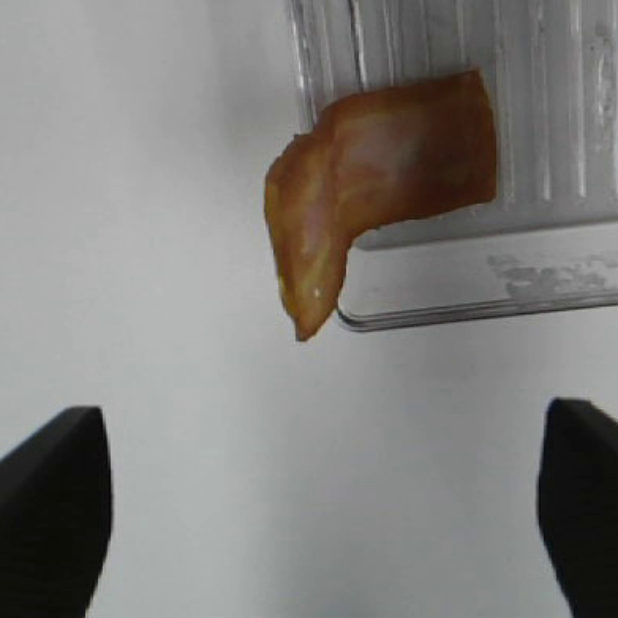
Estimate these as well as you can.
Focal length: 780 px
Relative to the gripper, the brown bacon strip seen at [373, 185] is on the right.
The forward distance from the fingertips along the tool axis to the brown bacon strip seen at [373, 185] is 13.5 centimetres.
